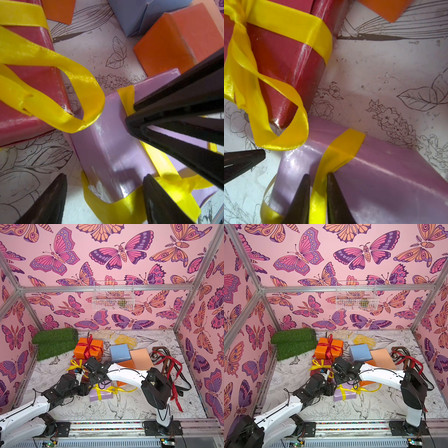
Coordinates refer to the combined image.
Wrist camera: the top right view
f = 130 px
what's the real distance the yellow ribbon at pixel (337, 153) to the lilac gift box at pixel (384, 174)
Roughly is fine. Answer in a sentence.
Between the yellow ribbon at pixel (337, 153) and the lilac gift box at pixel (384, 174), the distance is 33 millimeters.
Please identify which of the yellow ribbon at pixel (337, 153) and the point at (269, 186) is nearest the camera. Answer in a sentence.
Looking at the yellow ribbon at pixel (337, 153) and the point at (269, 186), the camera sits closer to the yellow ribbon at pixel (337, 153).
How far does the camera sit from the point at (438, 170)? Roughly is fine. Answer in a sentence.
The estimated depth of the point at (438, 170) from the camera is 164 millimeters.
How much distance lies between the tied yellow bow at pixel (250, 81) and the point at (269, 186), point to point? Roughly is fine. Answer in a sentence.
Measured in 3D, the distance from the tied yellow bow at pixel (250, 81) to the point at (269, 186) is 161 millimeters.
